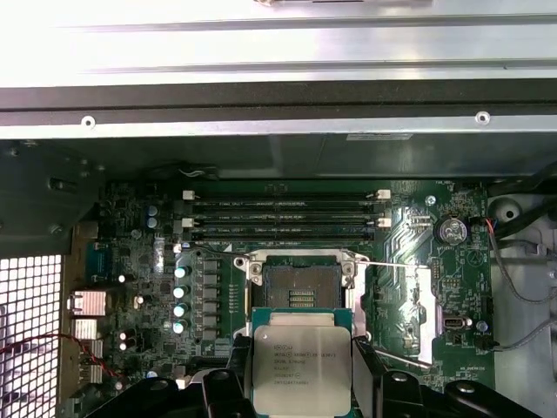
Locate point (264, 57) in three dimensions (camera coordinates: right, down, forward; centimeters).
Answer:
(-1.2, -13.5, 29.6)

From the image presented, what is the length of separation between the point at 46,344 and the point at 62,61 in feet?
0.785

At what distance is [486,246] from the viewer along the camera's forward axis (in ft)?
0.851

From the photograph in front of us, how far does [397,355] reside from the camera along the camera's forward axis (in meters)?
0.254

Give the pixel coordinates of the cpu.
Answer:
[301, 370]

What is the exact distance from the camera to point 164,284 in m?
0.265

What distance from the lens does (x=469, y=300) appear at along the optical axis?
0.257 m

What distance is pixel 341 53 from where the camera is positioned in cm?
29.3

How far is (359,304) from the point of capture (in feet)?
0.821

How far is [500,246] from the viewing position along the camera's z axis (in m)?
0.274

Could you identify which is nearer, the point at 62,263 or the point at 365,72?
the point at 62,263

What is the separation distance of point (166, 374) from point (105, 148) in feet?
0.573

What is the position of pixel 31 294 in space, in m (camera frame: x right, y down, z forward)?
(-0.148, 0.049, 0.205)

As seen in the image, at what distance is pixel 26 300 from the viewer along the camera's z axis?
0.201m

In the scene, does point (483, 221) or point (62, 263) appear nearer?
point (62, 263)

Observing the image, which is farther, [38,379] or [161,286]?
[161,286]

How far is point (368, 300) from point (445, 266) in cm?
6.4

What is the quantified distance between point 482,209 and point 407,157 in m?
0.103
